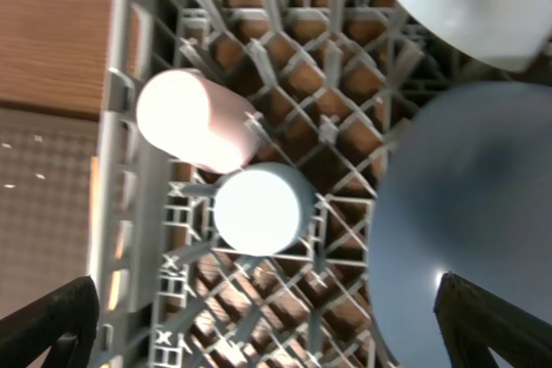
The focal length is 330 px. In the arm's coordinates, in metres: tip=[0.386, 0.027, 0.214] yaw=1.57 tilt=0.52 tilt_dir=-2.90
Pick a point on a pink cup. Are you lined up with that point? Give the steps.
Pink cup: pixel (192, 112)
Going straight down, the gripper lands at: (302, 239)
Gap right in the image ≈ -0.070 m
Gap up in the image ≈ 0.092 m
Image right, in the arm's axes = (cos(yaw), sin(yaw)) = (cos(1.57), sin(1.57)) = (0.001, 1.000)
Image up, in the arm's axes = (-sin(yaw), cos(yaw)) = (-1.000, 0.001)
Move = gap right × image right + gap up × image up = -0.070 × (0.001, 1.000) + 0.092 × (-1.000, 0.001) = (-0.092, -0.070) m
New position = tip + move = (0.386, 0.027) + (-0.092, -0.070) = (0.294, -0.043) m
Length of the move = √((-0.092)² + (-0.070)²) = 0.116 m
Lined up (within 0.02 m)? 0.116 ≥ 0.02, so no
